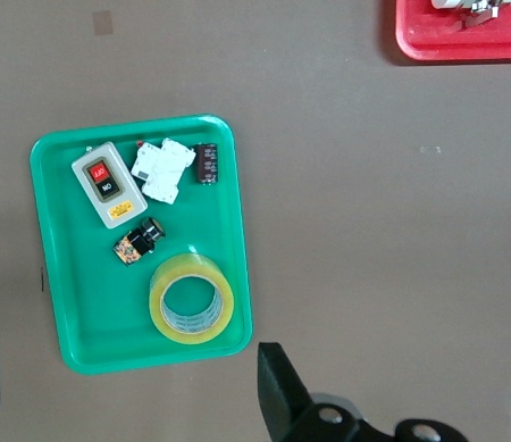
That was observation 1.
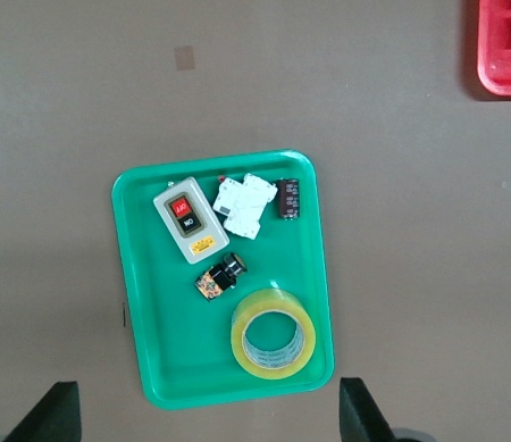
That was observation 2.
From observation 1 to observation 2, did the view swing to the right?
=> No.
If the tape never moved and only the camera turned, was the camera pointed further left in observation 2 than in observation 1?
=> Yes.
